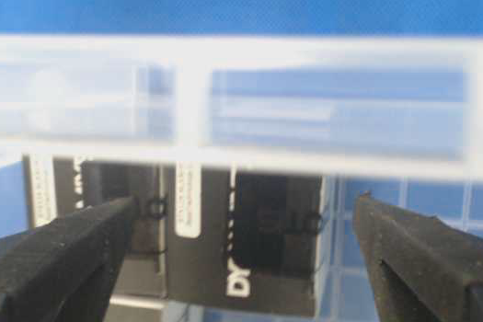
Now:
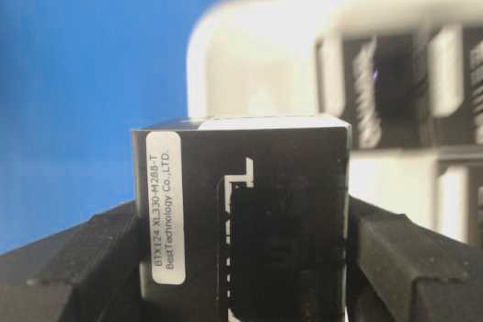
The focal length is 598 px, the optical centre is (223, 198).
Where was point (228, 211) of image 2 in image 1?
moved
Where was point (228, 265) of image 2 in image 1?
moved
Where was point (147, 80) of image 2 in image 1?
out of view
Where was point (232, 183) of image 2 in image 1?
moved
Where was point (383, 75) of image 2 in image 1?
out of view
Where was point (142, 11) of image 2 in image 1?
out of view
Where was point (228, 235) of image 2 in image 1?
moved
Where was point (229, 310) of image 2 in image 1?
moved
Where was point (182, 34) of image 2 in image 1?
out of view
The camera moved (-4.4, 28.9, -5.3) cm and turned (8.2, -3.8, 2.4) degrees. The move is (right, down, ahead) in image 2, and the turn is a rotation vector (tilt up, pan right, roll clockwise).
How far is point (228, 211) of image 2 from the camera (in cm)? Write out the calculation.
Same point in image 1: it moved, so can't triangulate
Depth: about 12.5 cm
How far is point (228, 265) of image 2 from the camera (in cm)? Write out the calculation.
Same point in image 1: it moved, so can't triangulate
Depth: about 12.8 cm
